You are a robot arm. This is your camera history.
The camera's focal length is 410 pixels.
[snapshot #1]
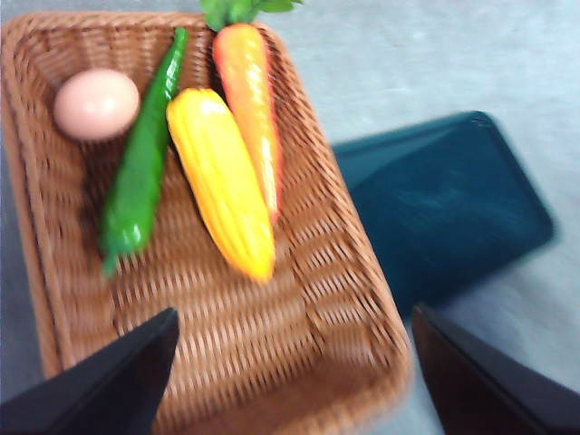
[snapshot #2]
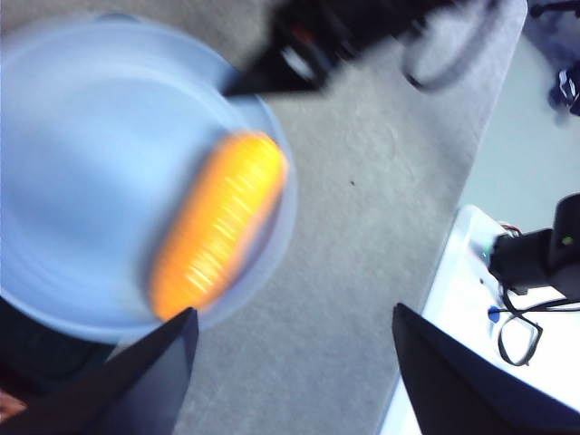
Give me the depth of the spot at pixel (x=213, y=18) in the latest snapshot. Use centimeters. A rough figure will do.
around 39 centimetres
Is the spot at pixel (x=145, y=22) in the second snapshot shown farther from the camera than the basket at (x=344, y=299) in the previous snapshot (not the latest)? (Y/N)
Y
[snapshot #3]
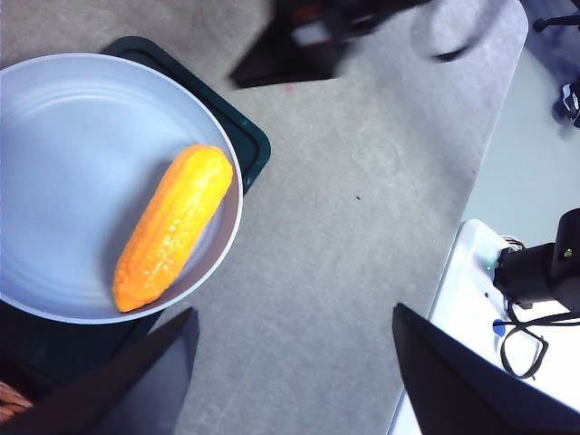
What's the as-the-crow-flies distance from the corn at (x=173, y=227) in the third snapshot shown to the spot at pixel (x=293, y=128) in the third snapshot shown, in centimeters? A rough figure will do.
around 18 centimetres
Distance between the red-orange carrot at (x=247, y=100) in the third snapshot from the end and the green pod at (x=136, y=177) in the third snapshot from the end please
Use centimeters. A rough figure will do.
around 9 centimetres
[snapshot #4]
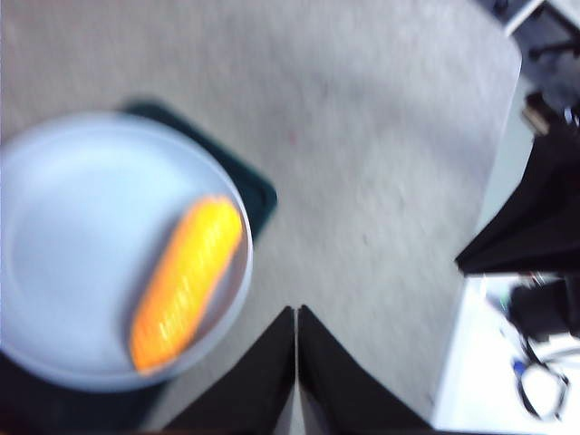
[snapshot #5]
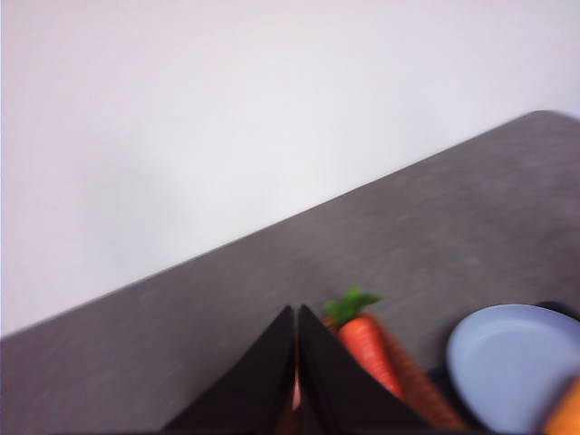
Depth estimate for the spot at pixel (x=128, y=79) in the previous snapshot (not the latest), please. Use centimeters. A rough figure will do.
around 40 centimetres
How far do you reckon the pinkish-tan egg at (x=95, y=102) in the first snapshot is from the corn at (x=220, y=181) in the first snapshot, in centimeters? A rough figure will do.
around 10 centimetres
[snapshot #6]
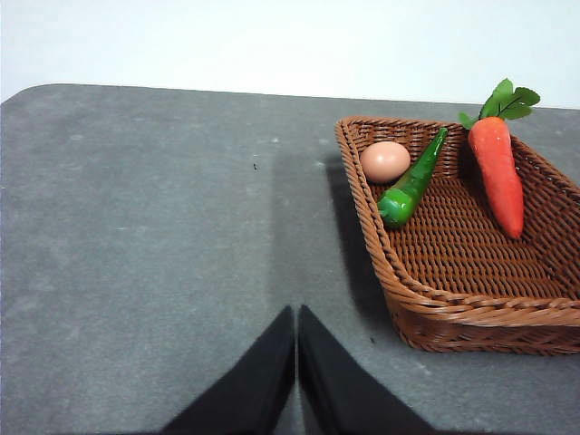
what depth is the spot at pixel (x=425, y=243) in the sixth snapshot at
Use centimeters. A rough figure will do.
around 36 centimetres
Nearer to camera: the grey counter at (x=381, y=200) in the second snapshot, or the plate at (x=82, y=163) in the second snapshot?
the plate
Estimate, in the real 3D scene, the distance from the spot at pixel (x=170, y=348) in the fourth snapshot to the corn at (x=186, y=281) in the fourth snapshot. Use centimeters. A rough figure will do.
around 5 centimetres
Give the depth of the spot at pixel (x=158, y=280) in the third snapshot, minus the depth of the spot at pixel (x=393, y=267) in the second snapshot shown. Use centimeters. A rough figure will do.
-13 centimetres
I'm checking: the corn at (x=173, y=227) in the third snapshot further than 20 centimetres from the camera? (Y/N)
Y
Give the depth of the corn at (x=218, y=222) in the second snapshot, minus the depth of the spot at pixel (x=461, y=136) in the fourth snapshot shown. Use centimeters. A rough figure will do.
-27 centimetres
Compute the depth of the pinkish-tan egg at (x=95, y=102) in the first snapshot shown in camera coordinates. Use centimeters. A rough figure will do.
around 28 centimetres
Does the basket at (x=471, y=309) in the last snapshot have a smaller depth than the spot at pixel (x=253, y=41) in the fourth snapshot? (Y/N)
Y
